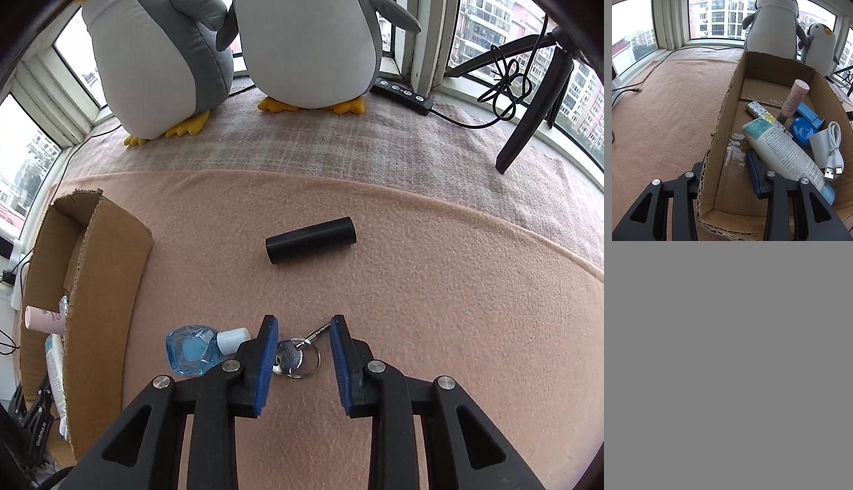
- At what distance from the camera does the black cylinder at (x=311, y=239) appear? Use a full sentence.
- The camera sees the black cylinder at (x=311, y=239) at a depth of 13.1cm.
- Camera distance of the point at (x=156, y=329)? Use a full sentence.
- The estimated depth of the point at (x=156, y=329) from the camera is 14.1cm.
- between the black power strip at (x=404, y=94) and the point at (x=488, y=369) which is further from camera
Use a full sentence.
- Between the black power strip at (x=404, y=94) and the point at (x=488, y=369), the object deeper in the scene is the black power strip at (x=404, y=94).
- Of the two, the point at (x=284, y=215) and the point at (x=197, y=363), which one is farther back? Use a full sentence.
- Measured from the camera, the farther of the point at (x=284, y=215) and the point at (x=197, y=363) is the point at (x=284, y=215).
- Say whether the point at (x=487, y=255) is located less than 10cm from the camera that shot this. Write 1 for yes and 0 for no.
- 0
